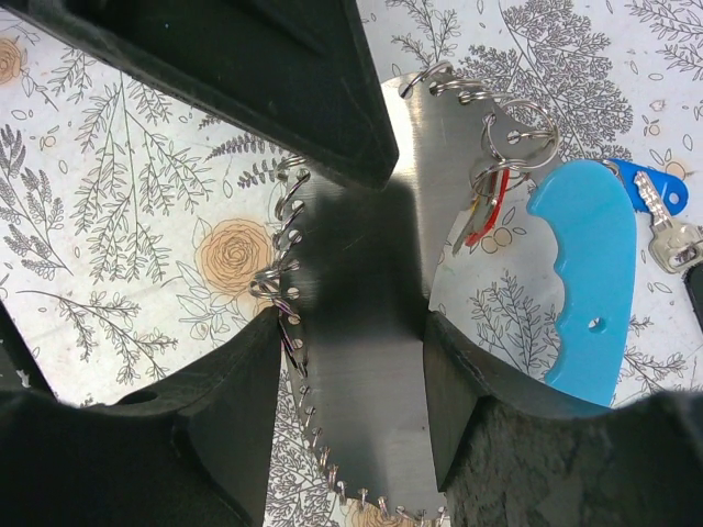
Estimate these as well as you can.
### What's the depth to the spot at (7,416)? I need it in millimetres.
It's about 34 millimetres away.

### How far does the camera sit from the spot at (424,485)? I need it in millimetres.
Looks like 164 millimetres.

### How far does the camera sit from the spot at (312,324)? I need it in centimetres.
Estimated at 14.2 centimetres.

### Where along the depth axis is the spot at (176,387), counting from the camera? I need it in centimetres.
About 8.1 centimetres from the camera.

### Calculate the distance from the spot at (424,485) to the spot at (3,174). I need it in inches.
The distance is about 10.2 inches.

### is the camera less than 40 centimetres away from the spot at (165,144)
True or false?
True.

